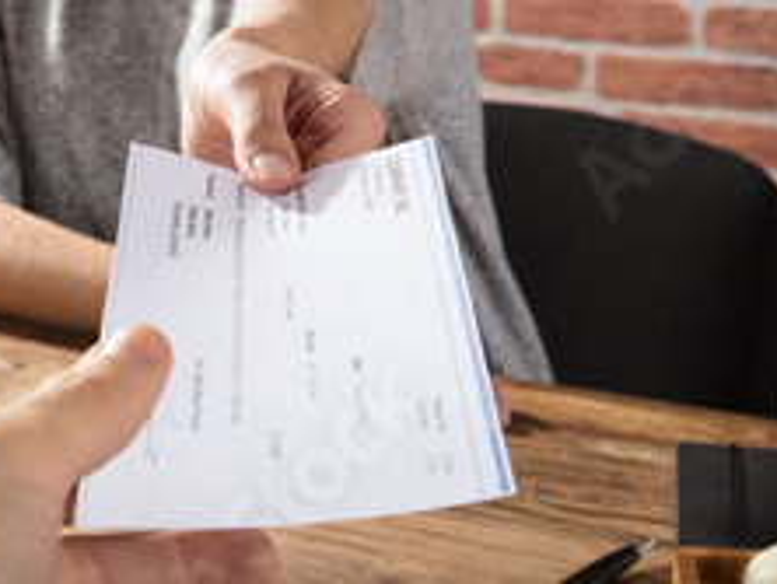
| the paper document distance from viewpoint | 91 cm. |
